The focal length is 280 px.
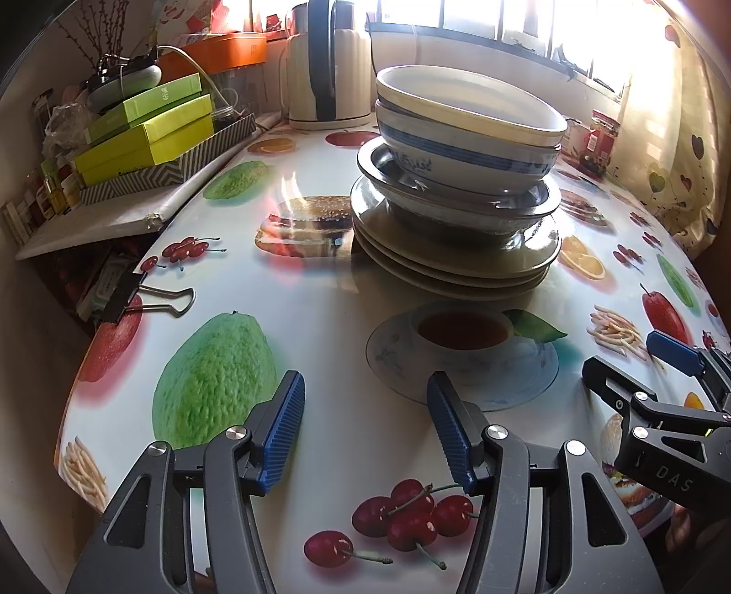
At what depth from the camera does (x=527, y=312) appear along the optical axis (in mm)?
154

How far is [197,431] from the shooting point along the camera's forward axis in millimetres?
109

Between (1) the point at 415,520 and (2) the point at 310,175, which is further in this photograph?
(2) the point at 310,175

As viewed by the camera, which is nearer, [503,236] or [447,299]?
[503,236]

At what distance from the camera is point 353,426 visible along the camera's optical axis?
0.377 feet

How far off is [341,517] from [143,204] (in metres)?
0.392

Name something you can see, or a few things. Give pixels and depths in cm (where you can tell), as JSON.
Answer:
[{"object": "table", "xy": [328, 320], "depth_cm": 15.1}, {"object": "grey rimmed dish", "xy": [457, 201]}, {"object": "kettle", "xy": [326, 68], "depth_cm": 26.6}, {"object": "orange container", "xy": [214, 50]}, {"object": "black binder clip", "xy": [136, 299], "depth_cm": 16.1}, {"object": "blue-banded bowl", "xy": [465, 156], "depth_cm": 10.4}]

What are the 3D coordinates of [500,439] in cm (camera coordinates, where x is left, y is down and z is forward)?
(-4.2, 4.0, 7.1)

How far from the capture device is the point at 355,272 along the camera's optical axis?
17.4 cm

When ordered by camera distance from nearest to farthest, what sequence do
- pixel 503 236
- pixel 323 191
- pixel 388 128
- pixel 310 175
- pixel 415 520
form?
pixel 415 520 < pixel 388 128 < pixel 503 236 < pixel 323 191 < pixel 310 175

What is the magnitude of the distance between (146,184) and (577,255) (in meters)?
0.527

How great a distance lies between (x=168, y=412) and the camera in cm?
11.3

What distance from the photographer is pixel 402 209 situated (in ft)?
0.470

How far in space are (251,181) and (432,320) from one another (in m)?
0.237

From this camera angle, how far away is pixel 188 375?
0.417 ft

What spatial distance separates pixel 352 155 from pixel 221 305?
0.784ft

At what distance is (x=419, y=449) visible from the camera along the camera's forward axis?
0.353 ft

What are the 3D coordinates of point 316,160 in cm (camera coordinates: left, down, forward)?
(5.4, -16.9, 29.0)
